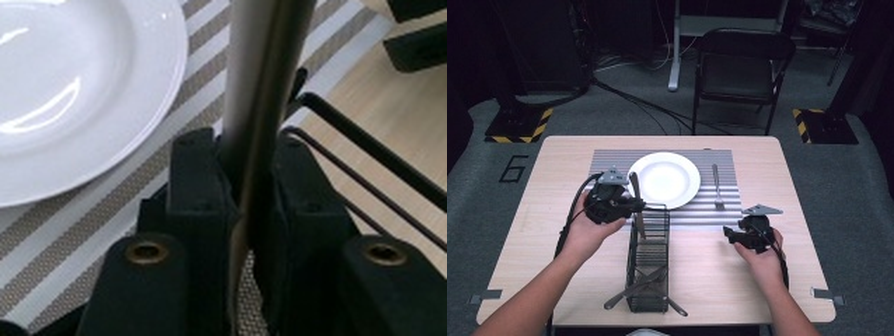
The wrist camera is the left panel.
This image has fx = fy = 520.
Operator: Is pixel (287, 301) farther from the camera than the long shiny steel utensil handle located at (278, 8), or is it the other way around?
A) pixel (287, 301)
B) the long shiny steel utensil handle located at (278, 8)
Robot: A
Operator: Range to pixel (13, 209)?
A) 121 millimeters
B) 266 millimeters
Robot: B
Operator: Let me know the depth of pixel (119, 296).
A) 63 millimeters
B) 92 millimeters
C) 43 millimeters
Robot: A
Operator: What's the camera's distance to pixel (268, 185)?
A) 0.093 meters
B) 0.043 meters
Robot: A
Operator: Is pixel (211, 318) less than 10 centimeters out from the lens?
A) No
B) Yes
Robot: B
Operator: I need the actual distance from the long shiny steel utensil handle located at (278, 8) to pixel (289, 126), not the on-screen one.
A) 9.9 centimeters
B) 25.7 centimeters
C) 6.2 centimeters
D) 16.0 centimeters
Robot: B
